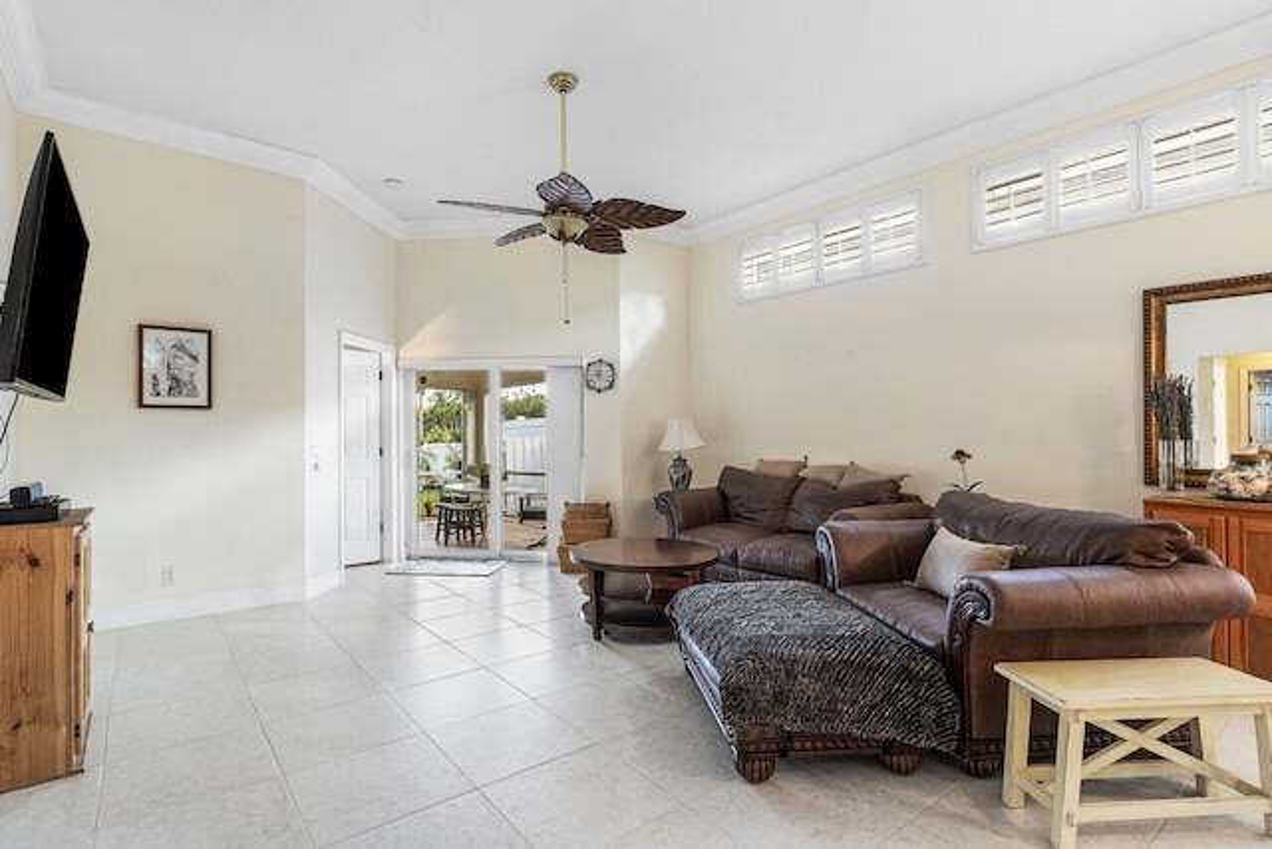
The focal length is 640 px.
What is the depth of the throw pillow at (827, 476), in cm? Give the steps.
Edge pixels: (800, 475), (845, 475)
Actual size ≈ 35.1 cm
Apparent size = 845 - 800 = 45 px
Distance = focal length · actual size / apparent size = 640 · 35.1 / 45 = 499.2 cm
